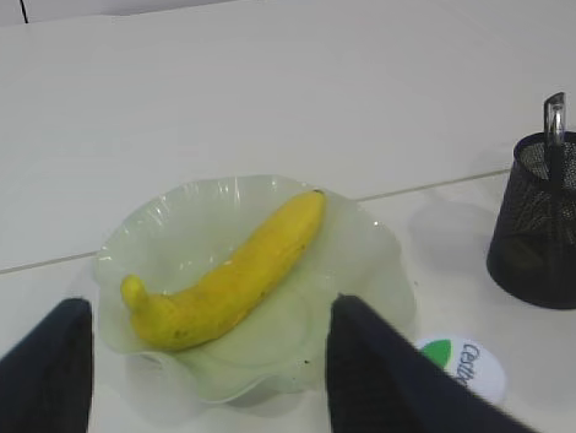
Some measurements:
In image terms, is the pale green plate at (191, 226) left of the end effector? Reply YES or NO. YES
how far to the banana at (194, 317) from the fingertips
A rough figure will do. The straight-line distance between the gripper tips and the banana at (194, 317) is 29 cm.
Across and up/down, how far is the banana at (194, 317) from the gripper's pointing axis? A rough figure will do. To line the gripper up with the banana at (194, 317) in its own frame, it should move 1 cm to the left and 15 cm down.
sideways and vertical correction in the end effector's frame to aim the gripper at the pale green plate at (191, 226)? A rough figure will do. To line the gripper up with the pale green plate at (191, 226) in its own frame, it should move 1 cm to the left and 13 cm down.
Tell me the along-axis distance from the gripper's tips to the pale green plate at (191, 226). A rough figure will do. The forward distance from the fingertips along the gripper's axis to the pale green plate at (191, 226) is 35 cm.
